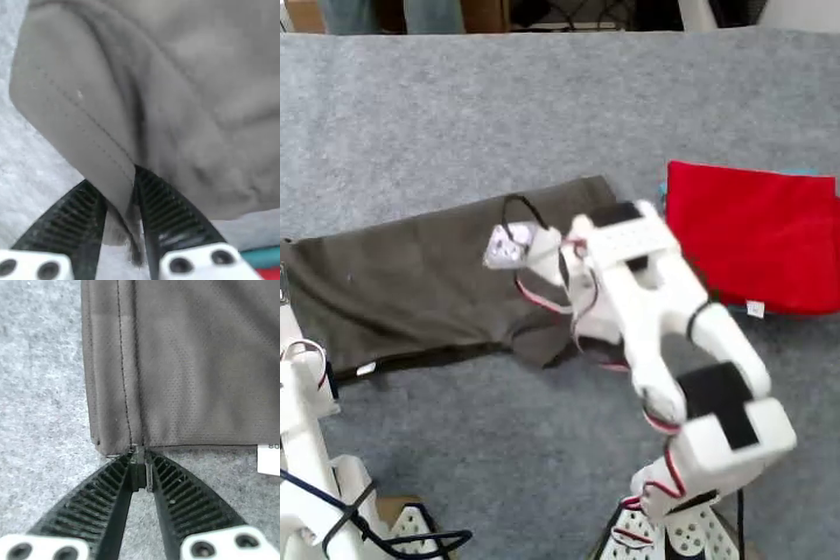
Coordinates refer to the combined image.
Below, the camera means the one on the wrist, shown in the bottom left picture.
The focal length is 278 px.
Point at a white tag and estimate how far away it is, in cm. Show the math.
Pixel: (276, 459)
Edges: (276, 444), (276, 475)
Size in the image = 475 − 444 = 31 px
True size ≈ 1.5 cm
Depth = focal length × true size / size in the image = 278 × 1.5 / 31 = 13.5 cm
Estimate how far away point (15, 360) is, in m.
0.132
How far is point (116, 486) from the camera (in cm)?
10.3
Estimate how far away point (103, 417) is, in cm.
12.0
